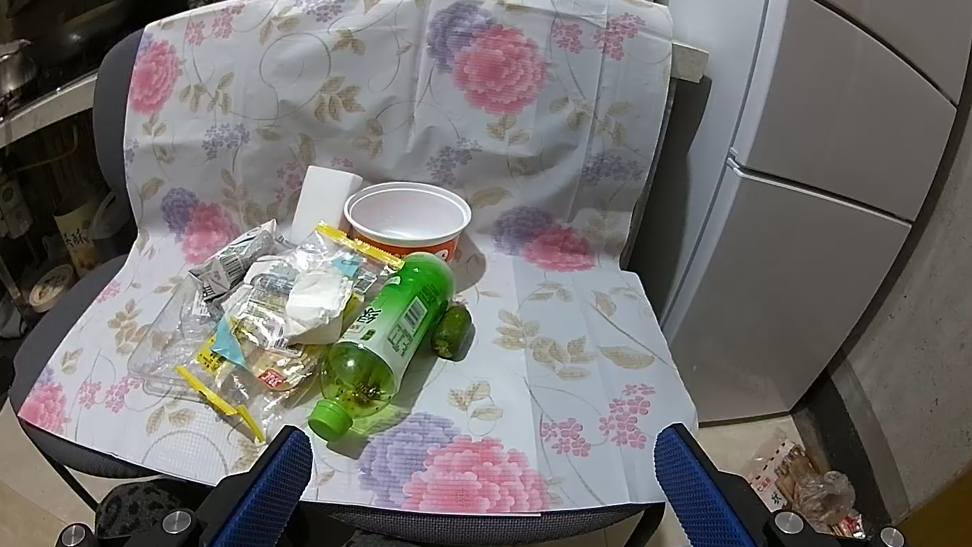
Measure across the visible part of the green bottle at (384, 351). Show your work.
Real size ~ 5.8 cm
Endpoints: (352, 324), (405, 368)
Apparent size = sqrt((405 - 352)**2 + (368 - 324)**2) = 69 px
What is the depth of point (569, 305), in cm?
48.3
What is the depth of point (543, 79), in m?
0.458
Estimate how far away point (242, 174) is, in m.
0.487
